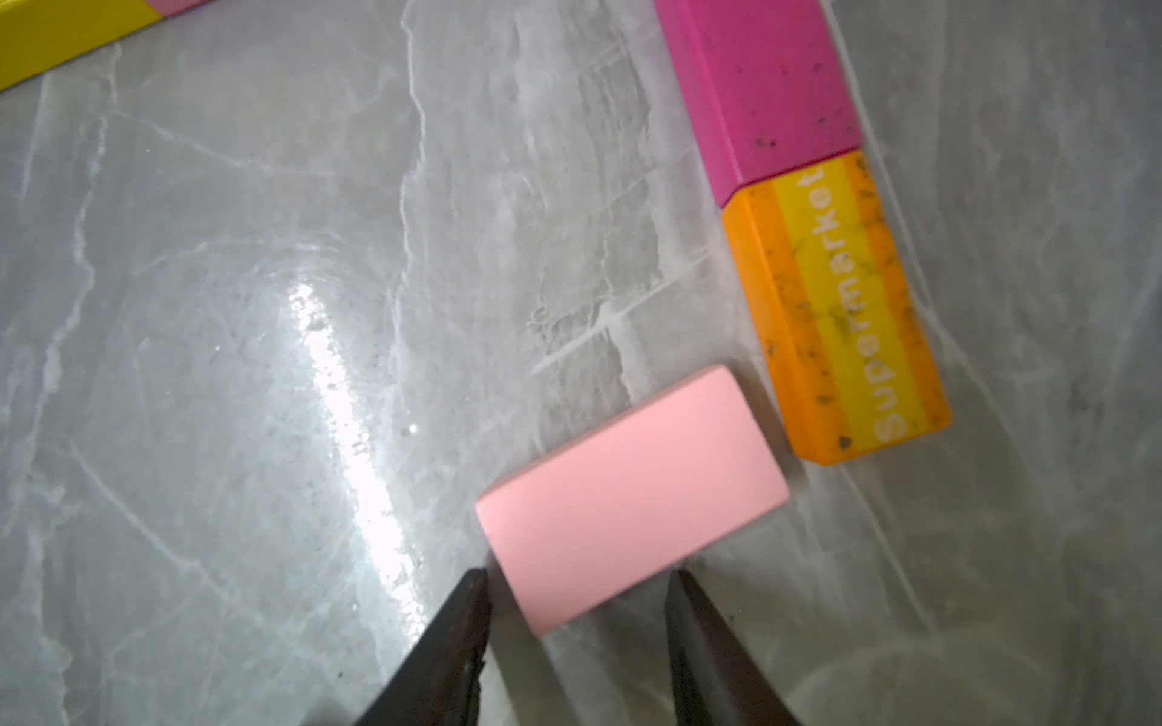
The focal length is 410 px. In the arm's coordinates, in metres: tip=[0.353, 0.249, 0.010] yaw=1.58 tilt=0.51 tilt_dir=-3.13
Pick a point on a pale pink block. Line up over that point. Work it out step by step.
Pale pink block: pixel (667, 477)
Where the gripper would land: (579, 594)
Gap right in the image ≈ 0.018 m
Gap up in the image ≈ 0.028 m
Image right, in the arm's axes = (cos(yaw), sin(yaw)) = (cos(1.58), sin(1.58)) = (-0.009, 1.000)
Image up, in the arm's axes = (-sin(yaw), cos(yaw)) = (-1.000, -0.009)
Move = gap right × image right + gap up × image up = 0.018 × (-0.009, 1.000) + 0.028 × (-1.000, -0.009) = (-0.028, 0.018) m
Target = tip + move = (0.353, 0.249) + (-0.028, 0.018) = (0.325, 0.267) m
Distance to move = √((-0.028)² + 0.018²) = 0.033 m
Lined up to begin with (within 0.02 m)? 0.033 ≥ 0.02, so no
